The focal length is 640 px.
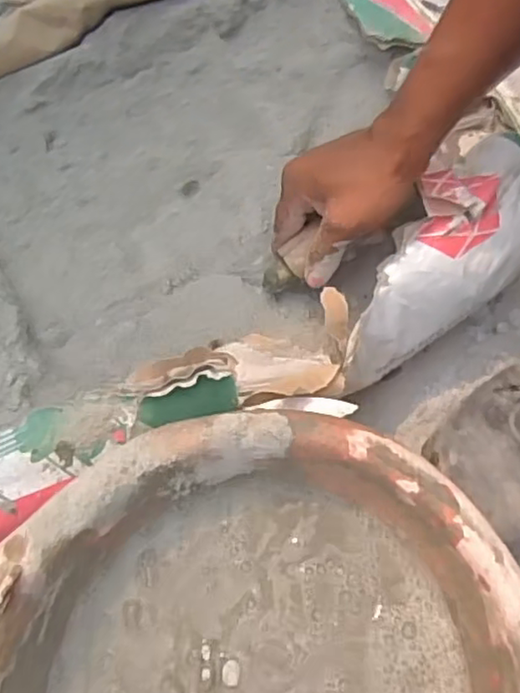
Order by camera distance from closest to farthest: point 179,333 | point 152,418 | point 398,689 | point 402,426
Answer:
1. point 398,689
2. point 152,418
3. point 179,333
4. point 402,426

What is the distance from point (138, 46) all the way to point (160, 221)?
0.156 metres

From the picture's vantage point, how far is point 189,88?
0.569m

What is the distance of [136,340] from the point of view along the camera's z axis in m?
0.475

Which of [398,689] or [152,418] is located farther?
[152,418]

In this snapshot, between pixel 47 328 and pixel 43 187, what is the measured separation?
0.149 m

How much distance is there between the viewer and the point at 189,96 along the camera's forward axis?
0.571m

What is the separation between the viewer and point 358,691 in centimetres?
35.2

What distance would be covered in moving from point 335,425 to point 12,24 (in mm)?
407

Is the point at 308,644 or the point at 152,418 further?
the point at 152,418

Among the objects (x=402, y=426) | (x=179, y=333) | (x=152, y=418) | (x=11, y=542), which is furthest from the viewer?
(x=402, y=426)

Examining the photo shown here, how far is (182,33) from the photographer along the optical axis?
1.788 feet

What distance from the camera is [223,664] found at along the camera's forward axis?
361mm

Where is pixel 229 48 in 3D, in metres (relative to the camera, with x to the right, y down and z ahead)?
(-0.028, -0.270, 0.556)

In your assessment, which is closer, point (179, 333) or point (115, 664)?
point (115, 664)

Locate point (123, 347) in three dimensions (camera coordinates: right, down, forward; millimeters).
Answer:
(-103, 0, 472)

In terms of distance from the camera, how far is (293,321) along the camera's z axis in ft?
1.591

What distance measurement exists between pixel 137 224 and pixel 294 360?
23.3cm

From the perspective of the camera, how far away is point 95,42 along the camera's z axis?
0.521 m

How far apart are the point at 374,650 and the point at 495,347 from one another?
0.921 feet

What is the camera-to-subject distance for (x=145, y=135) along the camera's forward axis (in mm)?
573

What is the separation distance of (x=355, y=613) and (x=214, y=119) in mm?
421

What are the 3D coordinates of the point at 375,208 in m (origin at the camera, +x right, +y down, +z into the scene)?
(0.074, -0.090, 0.412)
